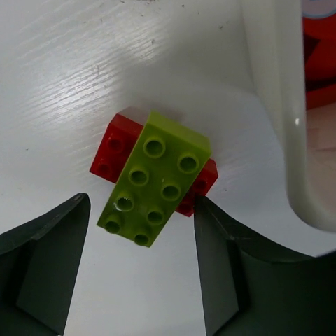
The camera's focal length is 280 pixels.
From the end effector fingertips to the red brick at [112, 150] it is 1.2 inches.
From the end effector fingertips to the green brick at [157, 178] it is 1.1 inches.
